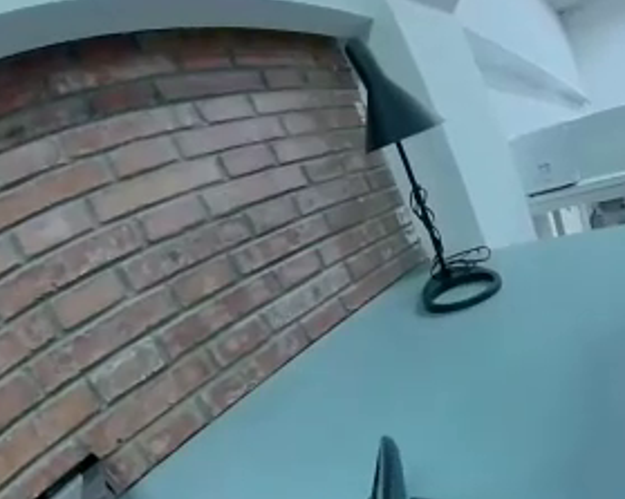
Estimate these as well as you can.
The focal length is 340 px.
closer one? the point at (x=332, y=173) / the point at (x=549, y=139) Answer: Looks like the point at (x=332, y=173).
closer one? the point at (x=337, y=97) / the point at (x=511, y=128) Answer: Looks like the point at (x=337, y=97).
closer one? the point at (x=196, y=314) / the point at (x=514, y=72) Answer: Looks like the point at (x=196, y=314).
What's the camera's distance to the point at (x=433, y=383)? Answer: Estimated at 32.4 cm.
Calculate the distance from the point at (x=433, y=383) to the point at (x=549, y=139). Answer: I get 127.8 cm.
